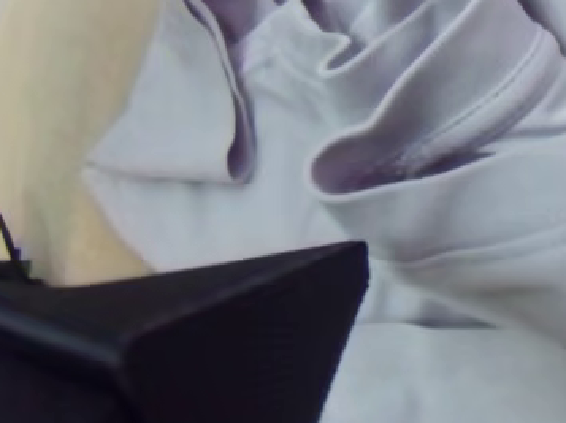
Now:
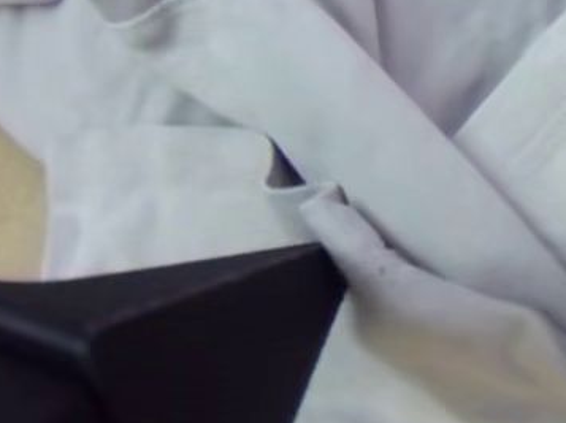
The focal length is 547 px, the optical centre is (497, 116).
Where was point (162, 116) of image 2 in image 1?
[412, 315]
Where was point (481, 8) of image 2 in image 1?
out of view
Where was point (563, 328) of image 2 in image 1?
out of view
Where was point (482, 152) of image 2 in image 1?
out of view
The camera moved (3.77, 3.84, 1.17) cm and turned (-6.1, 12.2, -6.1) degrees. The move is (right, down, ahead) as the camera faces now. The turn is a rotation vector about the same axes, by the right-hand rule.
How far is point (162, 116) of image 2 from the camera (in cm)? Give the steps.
In image 1: (412, 315)
Lens distortion: too large to triangulate
Depth ~ 14.7 cm
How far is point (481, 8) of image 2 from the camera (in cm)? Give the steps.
In image 1: out of view, so can't triangulate
Depth ~ 12.8 cm
